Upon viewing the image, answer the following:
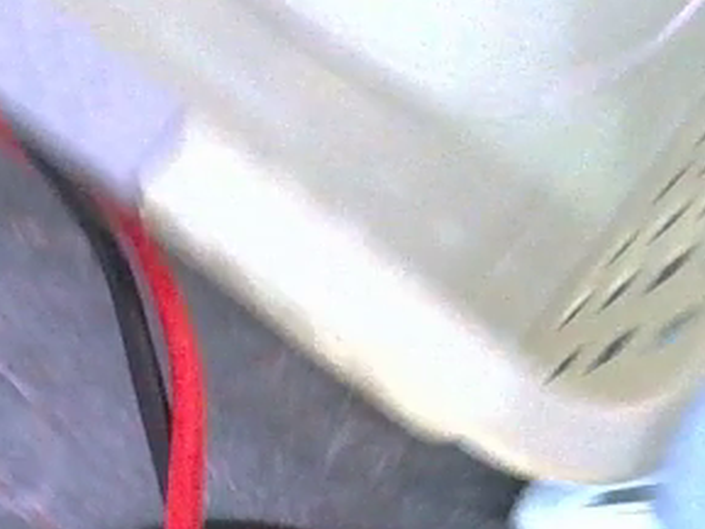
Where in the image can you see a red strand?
(186, 442)

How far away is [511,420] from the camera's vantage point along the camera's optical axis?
0.105 meters

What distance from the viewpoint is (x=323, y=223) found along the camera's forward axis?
0.107m

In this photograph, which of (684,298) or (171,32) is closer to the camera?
(684,298)

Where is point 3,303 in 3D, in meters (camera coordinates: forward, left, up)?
(0.180, 0.068, -0.007)

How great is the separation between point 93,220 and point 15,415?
0.136ft

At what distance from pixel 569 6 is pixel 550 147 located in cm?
3.1

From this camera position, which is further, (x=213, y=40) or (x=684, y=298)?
(x=213, y=40)

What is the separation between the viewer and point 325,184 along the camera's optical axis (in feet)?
0.633

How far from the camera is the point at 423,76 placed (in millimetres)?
202

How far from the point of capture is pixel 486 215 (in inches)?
7.71

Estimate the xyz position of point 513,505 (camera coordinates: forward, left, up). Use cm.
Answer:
(18.4, -3.1, -4.6)

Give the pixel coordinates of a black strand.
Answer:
(137, 342)

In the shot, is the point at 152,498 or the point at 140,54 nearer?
the point at 152,498

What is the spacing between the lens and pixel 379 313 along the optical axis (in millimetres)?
105

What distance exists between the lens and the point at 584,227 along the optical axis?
19.8 centimetres

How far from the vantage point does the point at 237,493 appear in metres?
0.177

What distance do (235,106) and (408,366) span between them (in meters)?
0.104
